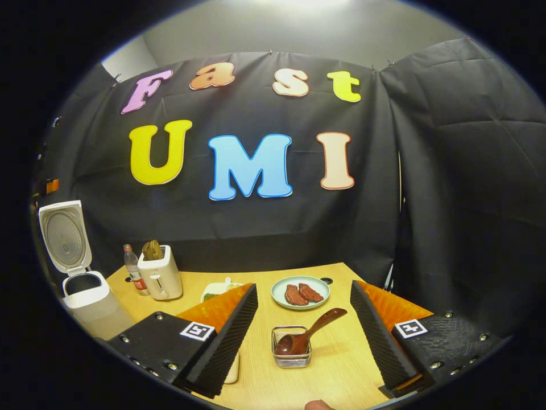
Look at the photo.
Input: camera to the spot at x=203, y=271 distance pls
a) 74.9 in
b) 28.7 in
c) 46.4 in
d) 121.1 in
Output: b) 28.7 in
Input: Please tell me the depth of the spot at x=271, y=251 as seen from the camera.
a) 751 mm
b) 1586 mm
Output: a) 751 mm
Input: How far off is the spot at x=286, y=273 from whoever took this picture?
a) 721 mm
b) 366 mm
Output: a) 721 mm
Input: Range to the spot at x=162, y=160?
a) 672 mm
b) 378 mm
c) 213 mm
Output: a) 672 mm
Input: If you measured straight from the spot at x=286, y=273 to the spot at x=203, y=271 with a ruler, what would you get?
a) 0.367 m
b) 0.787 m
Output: a) 0.367 m
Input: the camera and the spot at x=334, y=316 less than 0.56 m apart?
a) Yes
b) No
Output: a) Yes
